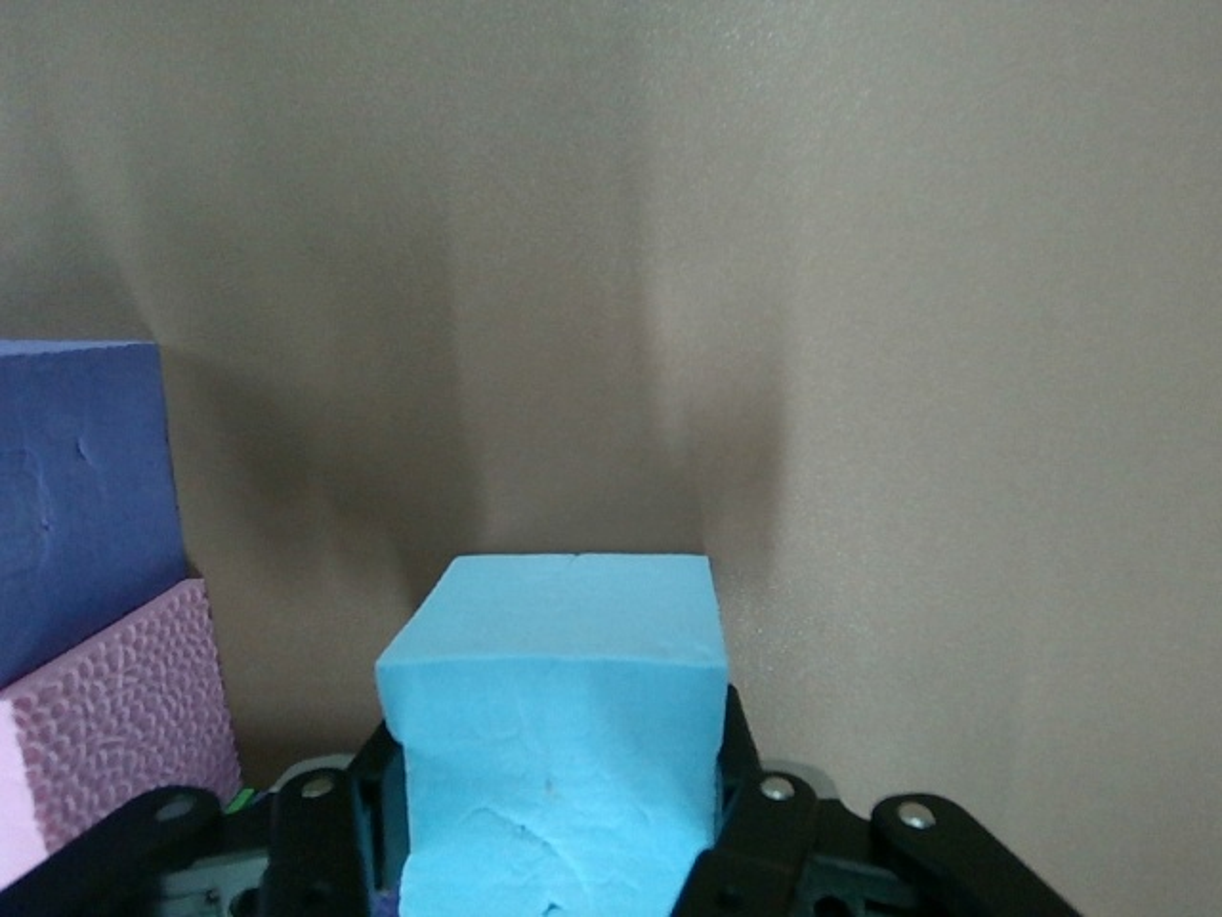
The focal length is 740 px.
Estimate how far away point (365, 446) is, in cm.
17.7
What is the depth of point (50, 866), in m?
0.10
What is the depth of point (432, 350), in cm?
17.1
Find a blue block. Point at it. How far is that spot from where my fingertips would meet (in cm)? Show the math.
Where the fingertips would meet: at (570, 746), depth: about 16.4 cm
Blue block: at (90, 539), depth: about 15.2 cm
Forward = object depth - fingertip depth = 15.2 - 16.4 = -1.2 cm
Right of the fingertips: about -9.9 cm
Down from the fingertips: about -4.7 cm
Straight-line distance = sqrt(forward^2 + right^2 + down^2) = sqrt((-1.2)^2 + (-9.9)^2 + (-4.7)^2) = 11.0 cm
